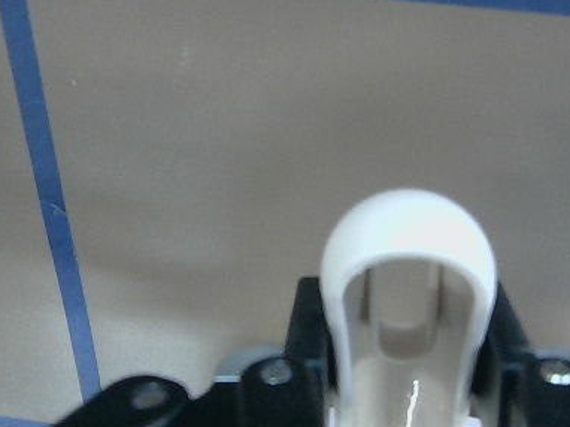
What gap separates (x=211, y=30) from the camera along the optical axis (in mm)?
220

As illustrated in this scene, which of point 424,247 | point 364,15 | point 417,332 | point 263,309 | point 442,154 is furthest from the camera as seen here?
point 263,309

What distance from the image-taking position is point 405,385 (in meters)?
0.156

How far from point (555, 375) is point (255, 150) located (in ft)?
0.499

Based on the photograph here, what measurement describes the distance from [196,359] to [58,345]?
0.058 meters

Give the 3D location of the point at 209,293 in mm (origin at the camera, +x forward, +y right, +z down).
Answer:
(279, -29, 31)

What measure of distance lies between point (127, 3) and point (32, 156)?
0.237 ft

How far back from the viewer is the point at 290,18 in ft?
0.700

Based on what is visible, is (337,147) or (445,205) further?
(337,147)

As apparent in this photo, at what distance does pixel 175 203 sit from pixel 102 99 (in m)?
0.046

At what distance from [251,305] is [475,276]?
0.528 feet

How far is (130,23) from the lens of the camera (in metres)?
0.223

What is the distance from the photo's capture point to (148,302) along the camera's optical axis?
28.6cm

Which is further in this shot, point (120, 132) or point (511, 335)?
point (120, 132)

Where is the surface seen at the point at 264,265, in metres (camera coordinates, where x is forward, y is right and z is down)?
(0.267, -0.007, 0.019)

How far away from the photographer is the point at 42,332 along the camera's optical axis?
0.302 m

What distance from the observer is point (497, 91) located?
215 millimetres

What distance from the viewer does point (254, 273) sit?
270 mm

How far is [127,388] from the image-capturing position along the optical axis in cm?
10.9

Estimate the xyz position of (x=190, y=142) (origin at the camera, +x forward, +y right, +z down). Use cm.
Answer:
(24.3, -3.3, -2.5)

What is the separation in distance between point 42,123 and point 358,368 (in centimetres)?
15.5

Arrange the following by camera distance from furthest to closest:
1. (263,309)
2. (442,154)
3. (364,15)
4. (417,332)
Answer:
(263,309)
(442,154)
(364,15)
(417,332)

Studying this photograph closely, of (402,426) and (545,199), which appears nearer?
(402,426)
